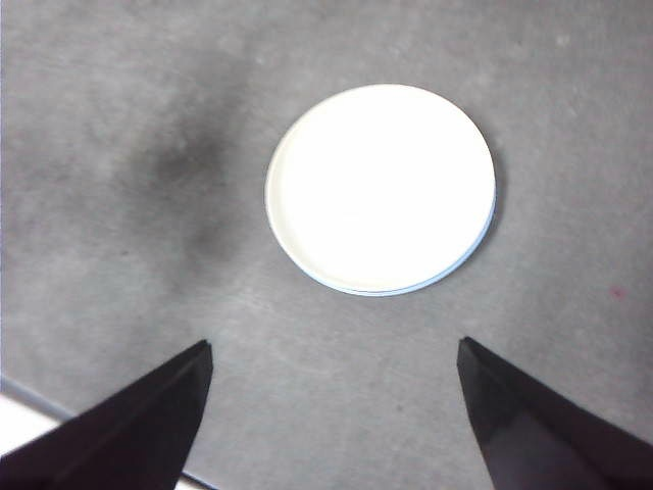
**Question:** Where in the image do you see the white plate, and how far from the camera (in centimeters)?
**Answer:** (380, 188), 43.5 cm

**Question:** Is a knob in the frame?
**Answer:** No.

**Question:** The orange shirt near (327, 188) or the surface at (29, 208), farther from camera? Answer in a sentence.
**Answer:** No orange shirt in view, so I can't say.

